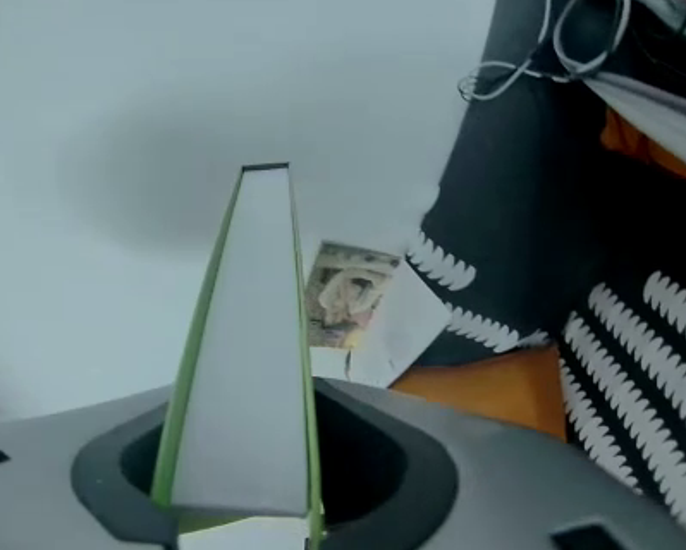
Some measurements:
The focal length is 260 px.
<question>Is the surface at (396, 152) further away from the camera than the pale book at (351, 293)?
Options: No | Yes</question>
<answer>No</answer>
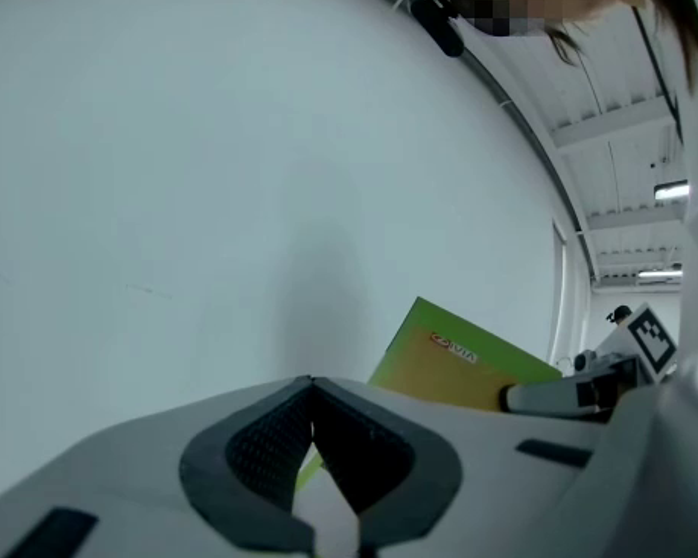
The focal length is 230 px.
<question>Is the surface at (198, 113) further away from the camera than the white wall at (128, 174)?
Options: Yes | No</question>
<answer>Yes</answer>
